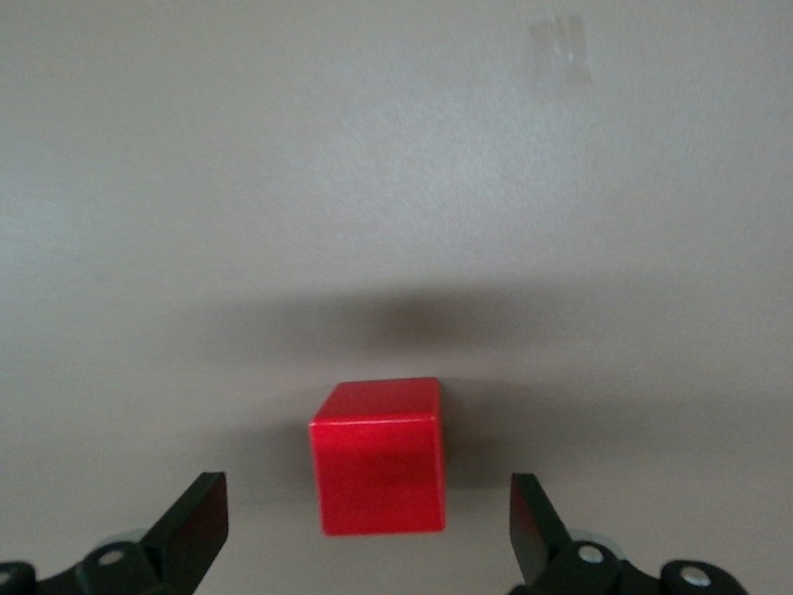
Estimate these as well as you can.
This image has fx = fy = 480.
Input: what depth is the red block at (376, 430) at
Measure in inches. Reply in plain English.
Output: The camera is separated from the red block at (376, 430) by 6.9 inches.
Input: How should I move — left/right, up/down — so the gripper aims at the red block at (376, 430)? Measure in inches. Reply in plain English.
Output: The horizontal and vertical correction to target the red block at (376, 430) is 0.1 inches to the right and 0.6 inches up.
